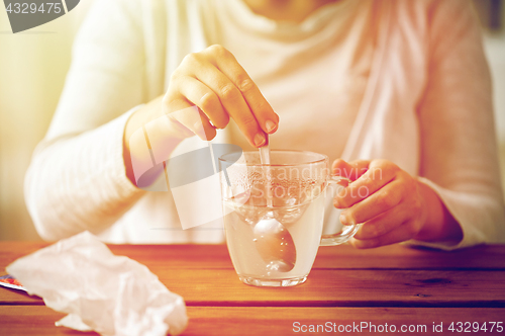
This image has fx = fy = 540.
- Say the depth of the spoon at pixel (274, 233). (in centimetres) Return JSON.
- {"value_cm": 40.6}
- width check, the spoon at pixel (274, 233) vs 1 cm: is it wider
Return JSON.
- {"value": true}
- Not the pixel distance, the real one: how far is the spoon at pixel (274, 233) from the glass cup at pixel (277, 215)? (in centimetres) Return JSON.
- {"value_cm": 1.4}
- To grasp the glass cup, what opening width is needed? (in centimetres) Return JSON.
- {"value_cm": 10.2}
